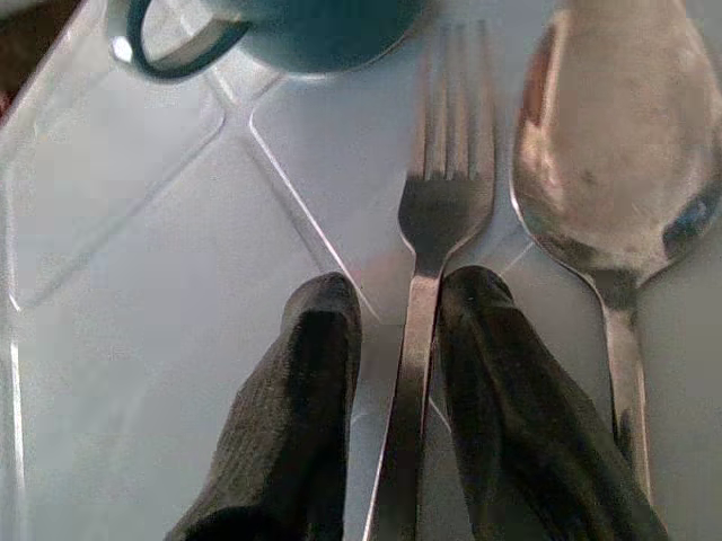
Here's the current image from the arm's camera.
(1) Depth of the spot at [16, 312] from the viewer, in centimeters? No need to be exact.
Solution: 16
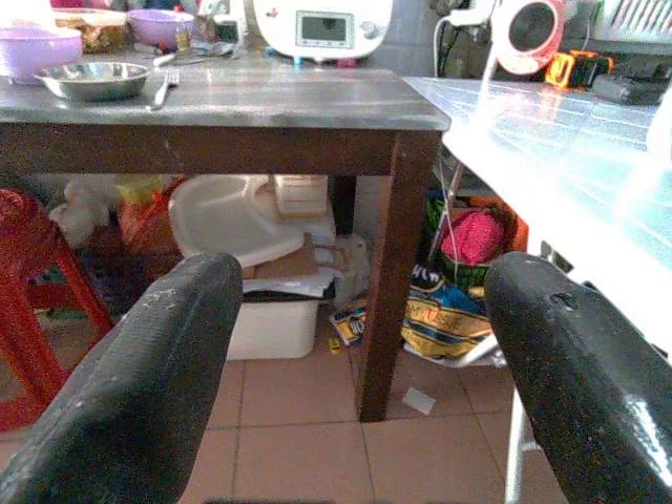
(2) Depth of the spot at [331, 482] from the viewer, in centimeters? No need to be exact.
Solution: 87
